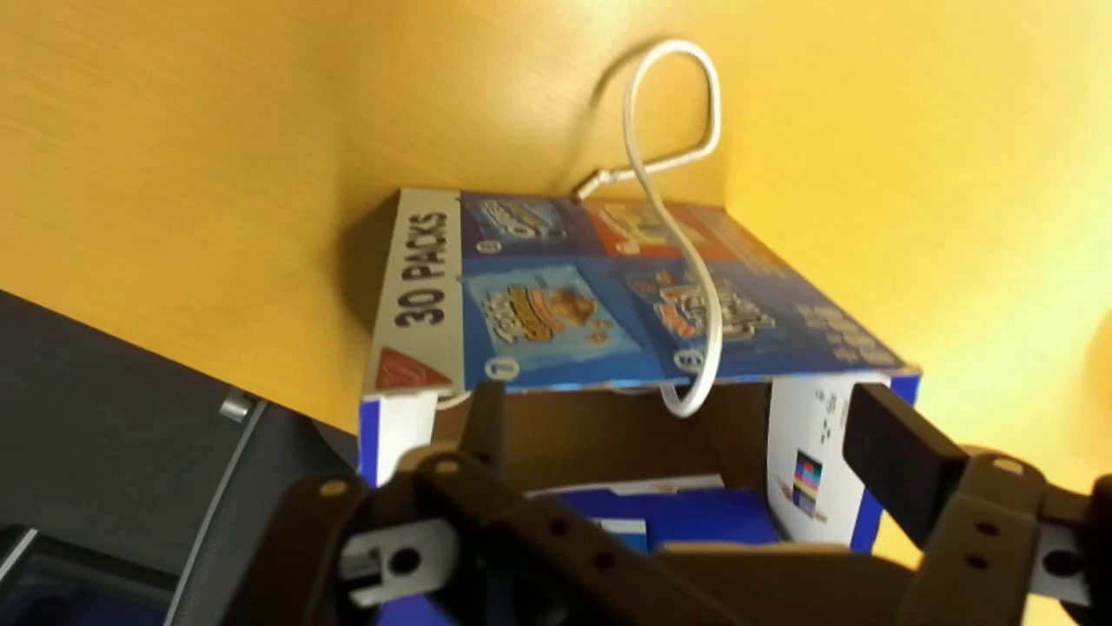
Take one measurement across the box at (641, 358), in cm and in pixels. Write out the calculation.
Real size ~ 24.3 cm
Edges: (375, 322), (914, 396)
Size in the image = sqrt((914 - 375)**2 + (396 - 322)**2) = 544 px
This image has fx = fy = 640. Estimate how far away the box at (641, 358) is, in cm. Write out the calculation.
Depth = focal length * real size / size in the image = 640 * 24.3 / 544 = 28.6 cm
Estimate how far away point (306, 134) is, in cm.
42.0
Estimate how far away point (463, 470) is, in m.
0.114
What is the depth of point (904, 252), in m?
0.516
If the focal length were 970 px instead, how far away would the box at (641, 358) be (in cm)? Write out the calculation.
Depth = focal length * real size / size in the image = 970 * 24.3 / 544 = 43.3 cm
